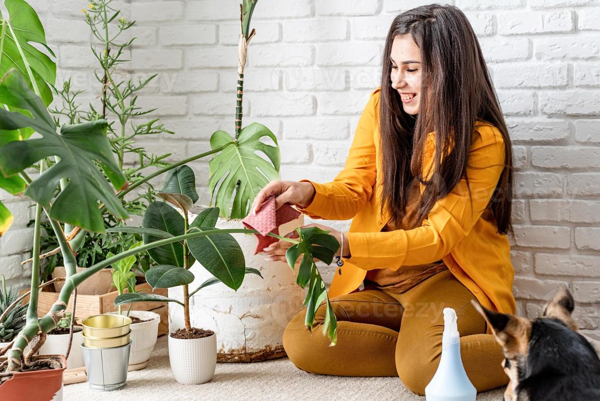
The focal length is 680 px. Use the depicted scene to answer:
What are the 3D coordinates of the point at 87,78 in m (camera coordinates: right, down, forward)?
(-0.85, -0.49, 2.75)

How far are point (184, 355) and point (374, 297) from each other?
0.64 meters

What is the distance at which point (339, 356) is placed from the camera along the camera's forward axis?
2.14 m

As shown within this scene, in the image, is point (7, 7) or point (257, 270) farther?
point (257, 270)

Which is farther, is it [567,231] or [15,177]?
[567,231]

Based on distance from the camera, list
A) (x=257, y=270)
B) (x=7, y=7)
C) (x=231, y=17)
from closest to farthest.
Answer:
(x=7, y=7) < (x=257, y=270) < (x=231, y=17)

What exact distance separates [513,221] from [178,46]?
151 centimetres

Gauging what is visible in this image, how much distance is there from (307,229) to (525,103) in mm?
1134

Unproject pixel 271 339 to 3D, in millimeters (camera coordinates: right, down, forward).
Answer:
(-100, 485, 2355)

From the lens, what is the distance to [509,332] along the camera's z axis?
119 cm

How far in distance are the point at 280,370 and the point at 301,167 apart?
2.66 feet

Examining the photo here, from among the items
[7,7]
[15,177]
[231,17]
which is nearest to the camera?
[15,177]

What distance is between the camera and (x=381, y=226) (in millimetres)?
2213

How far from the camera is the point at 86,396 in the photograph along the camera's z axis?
6.64 ft

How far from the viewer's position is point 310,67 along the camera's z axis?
263cm

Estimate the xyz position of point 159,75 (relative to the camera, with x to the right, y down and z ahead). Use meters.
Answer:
(-0.59, -0.52, 2.85)

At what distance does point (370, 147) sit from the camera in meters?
2.34

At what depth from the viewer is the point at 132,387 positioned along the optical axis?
210cm

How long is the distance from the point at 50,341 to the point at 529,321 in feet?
5.16

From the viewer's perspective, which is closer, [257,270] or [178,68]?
[257,270]

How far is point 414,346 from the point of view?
79.2 inches

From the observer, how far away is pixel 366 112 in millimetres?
2364

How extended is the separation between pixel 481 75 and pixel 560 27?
1.44 ft
